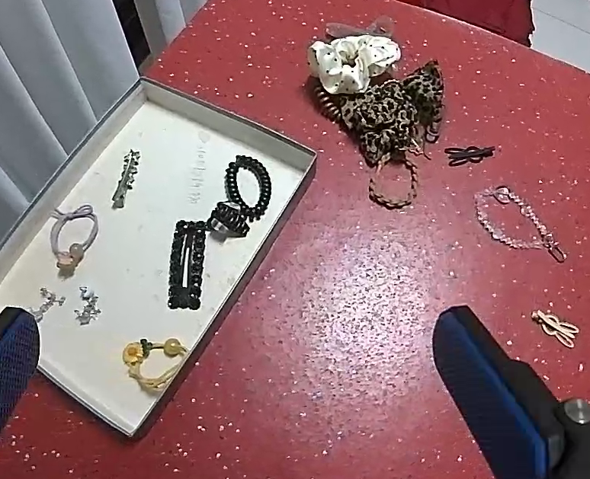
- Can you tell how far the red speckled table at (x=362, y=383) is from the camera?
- 37.0 centimeters
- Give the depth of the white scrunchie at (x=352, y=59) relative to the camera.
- 47.0 centimeters
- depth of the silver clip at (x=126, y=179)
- 43.2 centimeters
